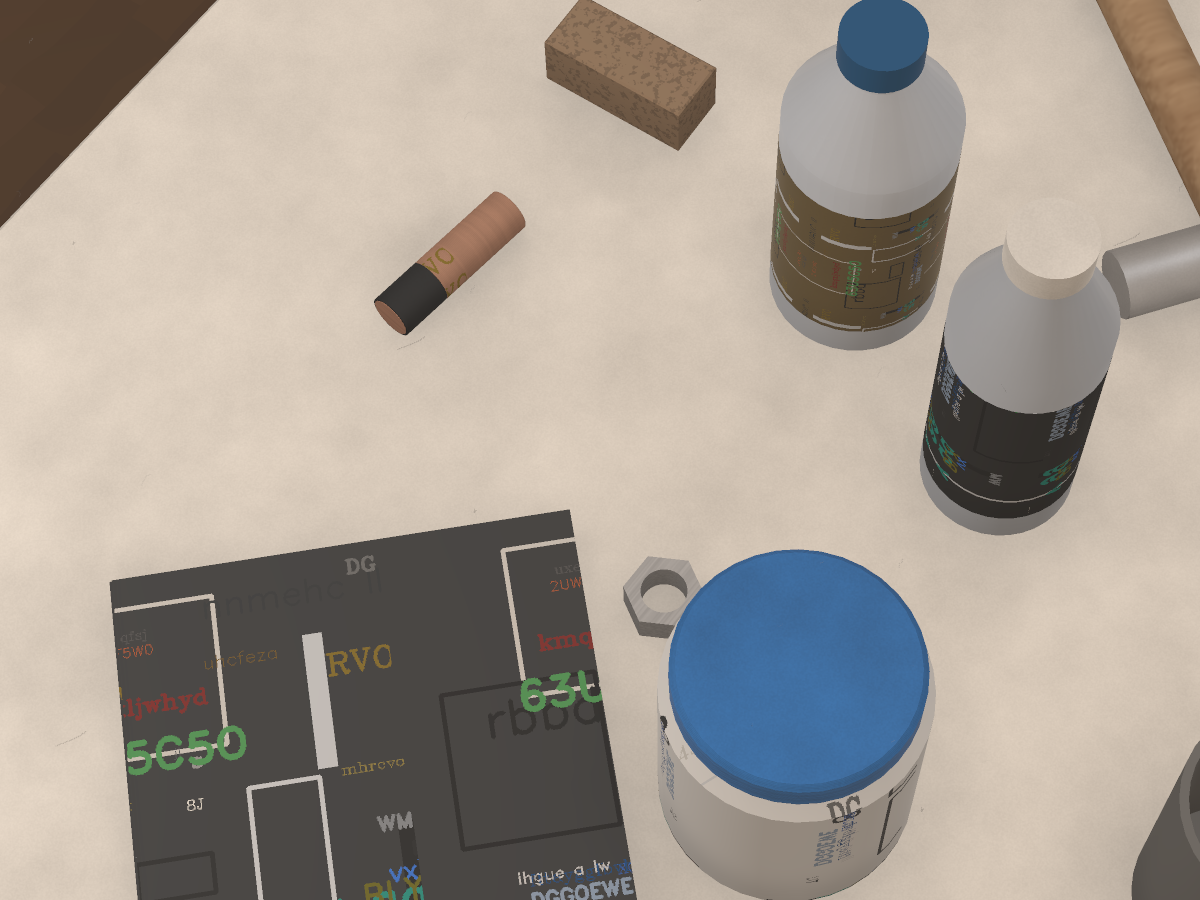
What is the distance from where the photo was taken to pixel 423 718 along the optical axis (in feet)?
3.137

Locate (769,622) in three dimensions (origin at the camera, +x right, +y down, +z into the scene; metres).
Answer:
(0.054, 0.055, 0.863)

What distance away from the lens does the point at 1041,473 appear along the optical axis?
0.953 metres

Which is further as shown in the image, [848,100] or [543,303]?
[543,303]

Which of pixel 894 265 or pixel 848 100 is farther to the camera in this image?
pixel 894 265

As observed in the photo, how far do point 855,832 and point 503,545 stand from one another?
0.598ft

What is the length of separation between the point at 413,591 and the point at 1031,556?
0.226 meters

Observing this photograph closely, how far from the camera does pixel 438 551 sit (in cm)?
98.4

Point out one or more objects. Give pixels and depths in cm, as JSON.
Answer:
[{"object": "battery", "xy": [450, 263], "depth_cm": 103.3}]

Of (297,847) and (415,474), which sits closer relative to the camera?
(297,847)

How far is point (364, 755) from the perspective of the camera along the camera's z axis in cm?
95.1

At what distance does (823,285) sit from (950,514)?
0.315ft

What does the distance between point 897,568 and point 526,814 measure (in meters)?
0.166

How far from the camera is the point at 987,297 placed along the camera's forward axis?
0.886 m

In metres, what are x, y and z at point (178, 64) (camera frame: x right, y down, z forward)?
(-0.170, -0.155, 1.097)

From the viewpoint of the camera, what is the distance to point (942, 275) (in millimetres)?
1046

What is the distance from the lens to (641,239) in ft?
3.465

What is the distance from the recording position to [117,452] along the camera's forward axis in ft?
3.347
